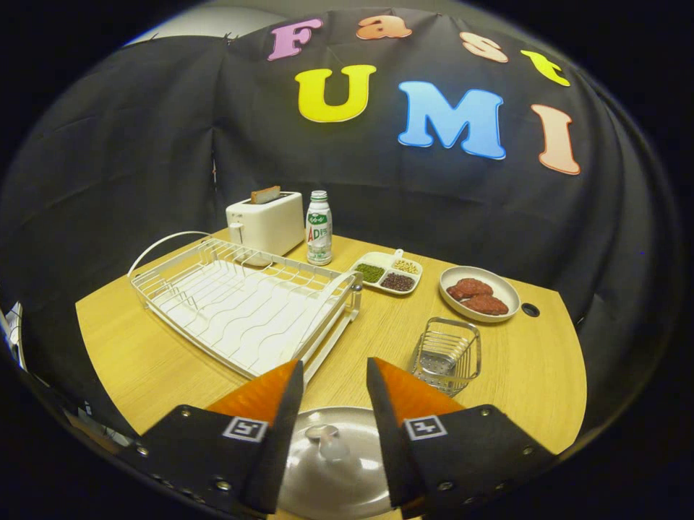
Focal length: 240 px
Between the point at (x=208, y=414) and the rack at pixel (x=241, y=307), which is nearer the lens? the point at (x=208, y=414)
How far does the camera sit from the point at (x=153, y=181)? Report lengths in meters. The depth is 0.611m.
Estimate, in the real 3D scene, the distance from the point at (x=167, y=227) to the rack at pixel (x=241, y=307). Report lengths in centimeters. Just about 67.9cm.
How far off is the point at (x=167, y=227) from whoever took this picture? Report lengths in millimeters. It's roughly 733mm from the lens.
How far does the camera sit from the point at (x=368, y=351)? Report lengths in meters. The point at (x=368, y=351) sits about 0.322m away.
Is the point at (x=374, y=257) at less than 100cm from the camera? yep
